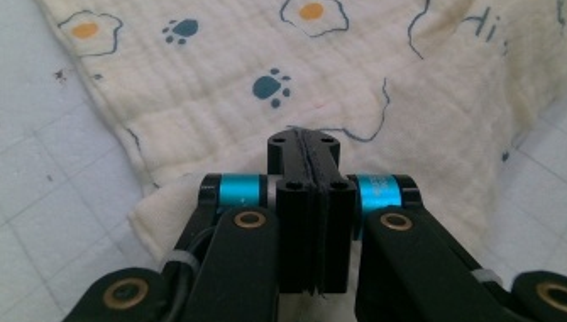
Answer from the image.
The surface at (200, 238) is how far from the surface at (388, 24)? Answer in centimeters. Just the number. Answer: 13.0
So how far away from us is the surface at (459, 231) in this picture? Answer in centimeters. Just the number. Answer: 9.7
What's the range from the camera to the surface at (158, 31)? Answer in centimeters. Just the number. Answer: 14.8
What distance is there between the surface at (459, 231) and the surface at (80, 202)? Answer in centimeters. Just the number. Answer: 10.8
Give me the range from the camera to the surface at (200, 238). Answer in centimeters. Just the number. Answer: 7.3
